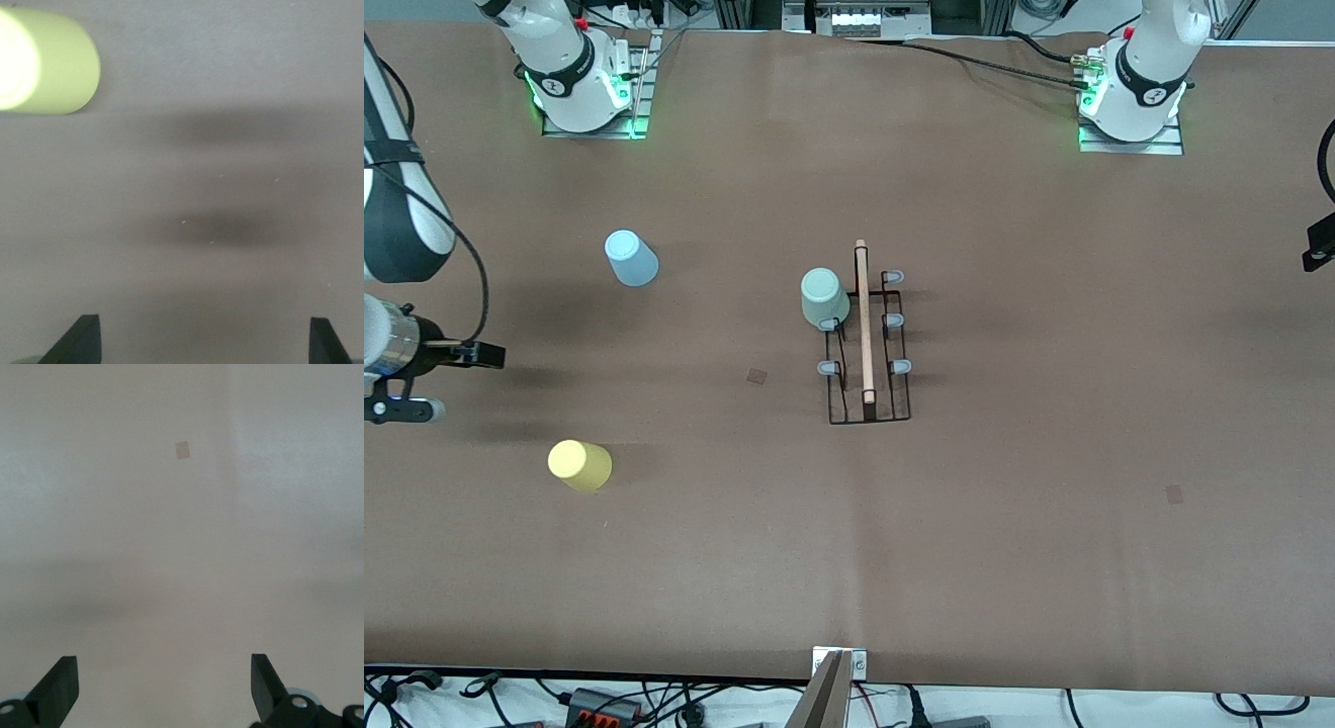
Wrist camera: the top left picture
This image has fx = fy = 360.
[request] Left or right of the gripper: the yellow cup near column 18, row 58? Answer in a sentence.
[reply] For alignment with the yellow cup near column 18, row 58, the direction of travel is left.
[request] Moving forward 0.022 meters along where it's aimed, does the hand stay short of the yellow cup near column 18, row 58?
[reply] yes
